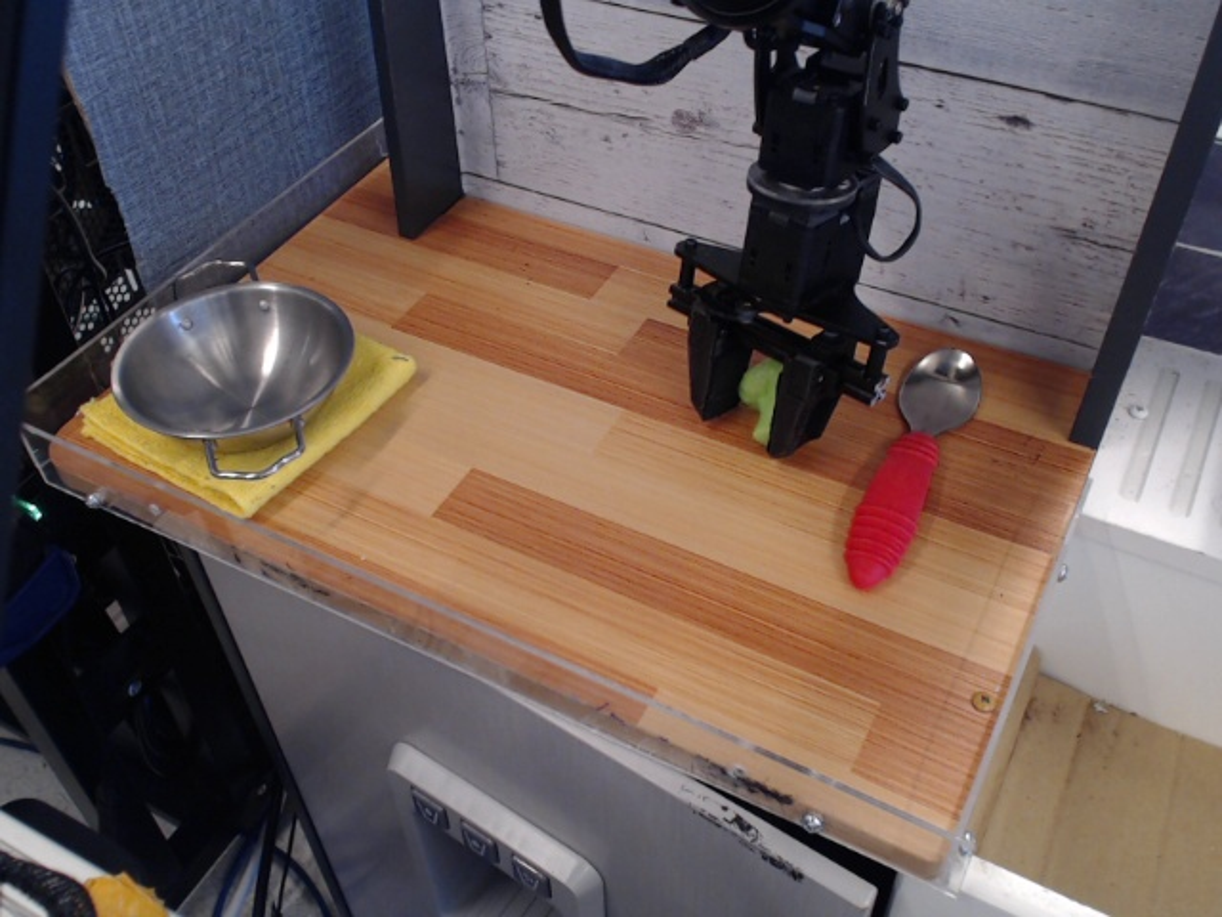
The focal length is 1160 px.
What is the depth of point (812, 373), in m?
0.438
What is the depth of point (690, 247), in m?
0.473
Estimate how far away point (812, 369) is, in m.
0.437
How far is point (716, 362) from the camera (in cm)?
47.6
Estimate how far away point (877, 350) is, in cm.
42.8
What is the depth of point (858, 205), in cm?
43.5
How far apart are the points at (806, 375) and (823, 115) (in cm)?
9.6
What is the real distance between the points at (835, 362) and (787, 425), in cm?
3.3
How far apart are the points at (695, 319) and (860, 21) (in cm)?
13.8
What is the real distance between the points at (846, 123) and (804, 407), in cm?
10.7
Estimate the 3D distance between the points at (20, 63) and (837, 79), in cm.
31.8
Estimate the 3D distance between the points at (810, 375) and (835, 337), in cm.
1.9
